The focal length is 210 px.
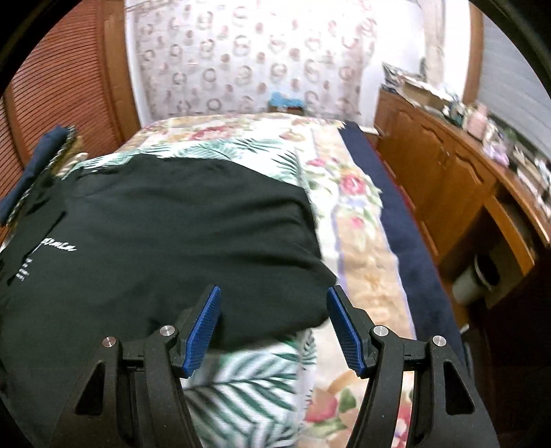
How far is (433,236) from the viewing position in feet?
3.511

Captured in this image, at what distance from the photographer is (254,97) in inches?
67.93

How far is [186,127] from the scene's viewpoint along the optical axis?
1.168 metres

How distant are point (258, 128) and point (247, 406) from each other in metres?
1.239

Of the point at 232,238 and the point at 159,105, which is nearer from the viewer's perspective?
the point at 232,238

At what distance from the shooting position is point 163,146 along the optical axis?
375 millimetres

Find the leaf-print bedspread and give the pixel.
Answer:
(351, 214)

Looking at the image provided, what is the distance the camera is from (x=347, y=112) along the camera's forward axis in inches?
67.85

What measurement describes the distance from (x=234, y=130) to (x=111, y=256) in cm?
109.9

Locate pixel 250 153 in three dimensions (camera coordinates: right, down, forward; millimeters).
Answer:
(-35, -134, 328)

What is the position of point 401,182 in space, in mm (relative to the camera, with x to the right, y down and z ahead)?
(984, -425, 1425)

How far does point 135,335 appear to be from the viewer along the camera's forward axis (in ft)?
0.430

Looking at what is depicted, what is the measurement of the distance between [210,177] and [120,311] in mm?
185

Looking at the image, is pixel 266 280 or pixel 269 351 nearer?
pixel 269 351

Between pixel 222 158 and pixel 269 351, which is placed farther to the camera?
pixel 222 158

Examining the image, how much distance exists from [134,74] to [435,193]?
2808 millimetres

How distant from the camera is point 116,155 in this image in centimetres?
37.8

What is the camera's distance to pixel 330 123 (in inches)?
47.12
